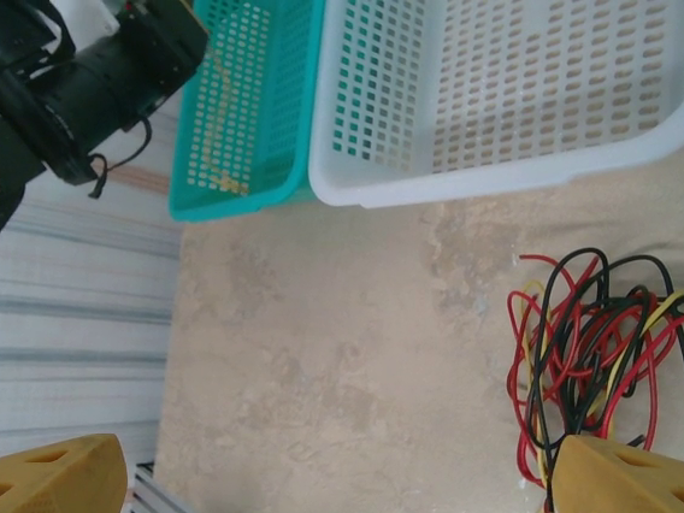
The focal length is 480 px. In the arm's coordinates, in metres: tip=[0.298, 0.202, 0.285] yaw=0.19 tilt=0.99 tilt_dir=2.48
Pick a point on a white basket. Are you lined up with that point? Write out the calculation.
White basket: at (452, 99)
Spot straight below the gripper: (658, 413)
Error right in the picture ≈ -0.122 m
Error up in the picture ≈ 0.258 m
Picture right, in the arm's axes = (cos(yaw), sin(yaw)) = (cos(0.19), sin(0.19)) = (0.982, 0.189)
Picture up, in the arm's axes = (-sin(yaw), cos(yaw)) = (-0.189, 0.982)
Move = error right · picture right + error up · picture up = -0.122 · (0.982, 0.189) + 0.258 · (-0.189, 0.982) = (-0.169, 0.230) m
New position = tip + move = (0.298, 0.202) + (-0.169, 0.230) = (0.129, 0.432) m
Length of the move = √((-0.169)² + 0.230²) = 0.285 m
Lined up (within 0.02 m)? 0.285 ≥ 0.02, so no
